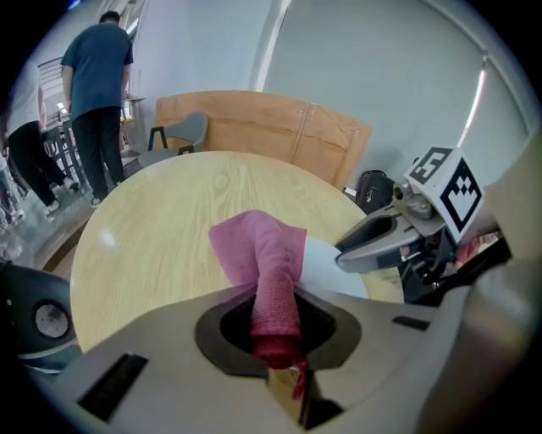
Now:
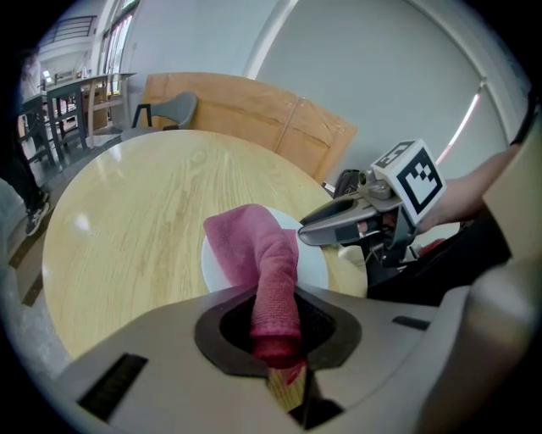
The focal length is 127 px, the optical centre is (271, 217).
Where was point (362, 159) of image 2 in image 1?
[382, 159]
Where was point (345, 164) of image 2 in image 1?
[364, 165]
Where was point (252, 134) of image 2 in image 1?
[267, 146]
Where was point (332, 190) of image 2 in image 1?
[353, 194]
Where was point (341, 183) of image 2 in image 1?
[362, 186]
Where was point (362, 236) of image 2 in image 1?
[404, 259]
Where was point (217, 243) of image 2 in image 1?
moved
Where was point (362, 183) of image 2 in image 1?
[398, 198]
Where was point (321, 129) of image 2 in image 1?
[335, 133]
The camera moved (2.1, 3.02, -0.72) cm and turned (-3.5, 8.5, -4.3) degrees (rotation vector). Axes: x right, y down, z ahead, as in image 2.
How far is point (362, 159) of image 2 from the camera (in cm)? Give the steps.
In image 1: (382, 159)
Lens distortion: too large to triangulate
Depth ≈ 90.9 cm
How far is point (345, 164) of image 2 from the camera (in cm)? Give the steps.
In image 1: (364, 165)
Lens distortion: too large to triangulate
Depth ≈ 98.0 cm
